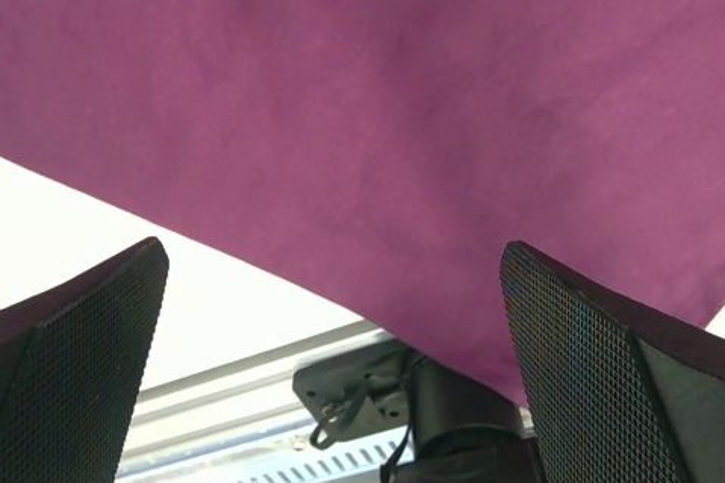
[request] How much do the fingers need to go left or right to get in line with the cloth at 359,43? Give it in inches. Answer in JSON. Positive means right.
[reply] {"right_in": 0.4}
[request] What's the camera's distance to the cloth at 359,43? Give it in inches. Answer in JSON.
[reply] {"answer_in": 10.5}
